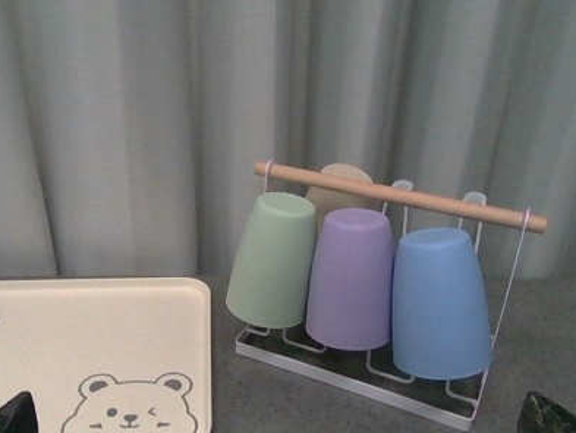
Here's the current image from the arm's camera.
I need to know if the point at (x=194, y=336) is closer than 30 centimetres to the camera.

no

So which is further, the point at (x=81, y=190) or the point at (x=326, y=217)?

point at (x=81, y=190)

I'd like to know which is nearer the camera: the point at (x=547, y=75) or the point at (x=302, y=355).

point at (x=302, y=355)

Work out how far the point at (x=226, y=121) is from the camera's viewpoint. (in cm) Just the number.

66.4

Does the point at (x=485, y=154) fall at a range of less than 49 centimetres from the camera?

no

